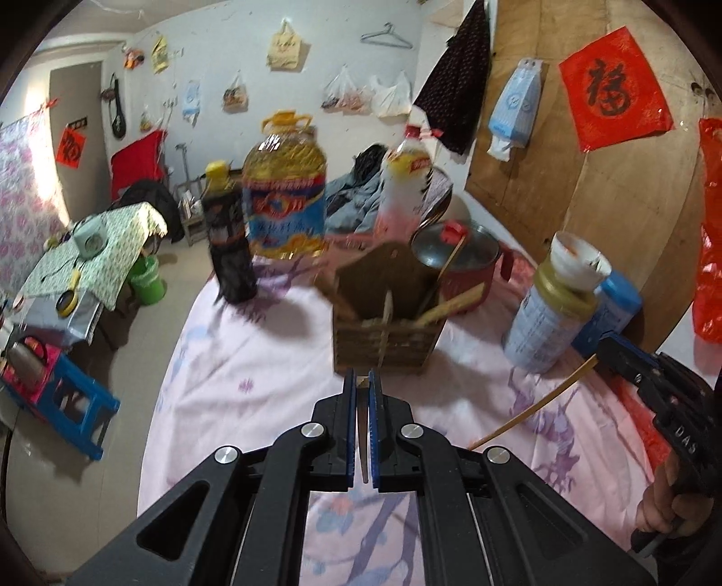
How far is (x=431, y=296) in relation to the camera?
37.5cm

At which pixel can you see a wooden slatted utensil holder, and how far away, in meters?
(387, 328), 0.350 meters

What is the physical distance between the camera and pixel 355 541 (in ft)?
0.790

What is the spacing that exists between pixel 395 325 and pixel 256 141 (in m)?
2.437

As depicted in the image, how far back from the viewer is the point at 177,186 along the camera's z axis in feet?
5.908

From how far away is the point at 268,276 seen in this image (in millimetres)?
562

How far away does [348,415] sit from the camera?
0.291 feet

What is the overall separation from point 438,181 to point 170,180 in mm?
2575

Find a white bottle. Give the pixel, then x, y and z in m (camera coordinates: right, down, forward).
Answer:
(403, 185), at (0.079, -0.234, 0.494)

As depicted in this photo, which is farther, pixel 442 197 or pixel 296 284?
pixel 442 197

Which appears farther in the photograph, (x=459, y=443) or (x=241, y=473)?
(x=459, y=443)

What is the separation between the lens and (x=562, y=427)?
1.142 feet

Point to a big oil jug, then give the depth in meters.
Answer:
(284, 193), 0.457 meters

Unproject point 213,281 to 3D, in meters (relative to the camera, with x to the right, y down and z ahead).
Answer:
(-0.326, -0.056, 0.543)

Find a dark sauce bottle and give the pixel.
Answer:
[227,238]

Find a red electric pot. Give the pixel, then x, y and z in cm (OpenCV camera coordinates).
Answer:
[465,261], at (17.1, -7.6, 43.8)

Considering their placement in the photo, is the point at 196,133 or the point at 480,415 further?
the point at 196,133

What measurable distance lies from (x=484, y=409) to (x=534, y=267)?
0.515 meters

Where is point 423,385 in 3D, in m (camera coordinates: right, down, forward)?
(0.096, 0.123, 0.416)

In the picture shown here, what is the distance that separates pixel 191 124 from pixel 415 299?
2.669 m

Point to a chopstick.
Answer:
(362, 455)

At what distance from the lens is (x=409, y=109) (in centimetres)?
188.6

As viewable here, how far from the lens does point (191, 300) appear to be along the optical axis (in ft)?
4.983
